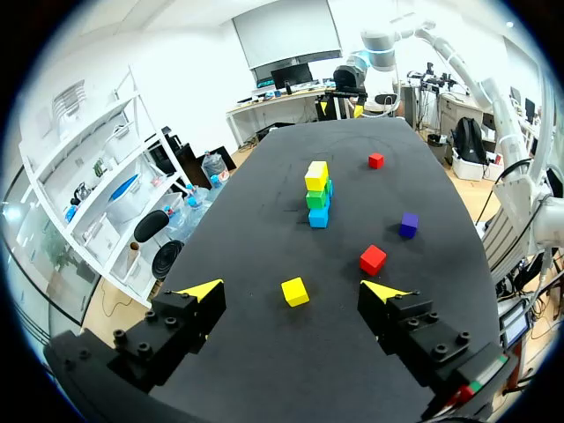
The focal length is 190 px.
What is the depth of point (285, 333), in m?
0.231
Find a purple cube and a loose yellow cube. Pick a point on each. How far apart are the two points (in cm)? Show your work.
Purple cube: at (410, 225), depth ≈ 26.9 cm
Loose yellow cube: at (295, 292), depth ≈ 24.9 cm
Offset in the image plane ≈ 21.7 cm
Depth offset = 26.9 - 24.9 = 2.0 cm
Distance = √(offset in the image plane² + depth offset²) = √(21.7² + 2.0²) = 21.8 cm
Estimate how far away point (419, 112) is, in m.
1.928
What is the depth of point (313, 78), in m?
2.427
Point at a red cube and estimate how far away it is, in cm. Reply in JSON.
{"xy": [372, 259], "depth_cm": 25.0}
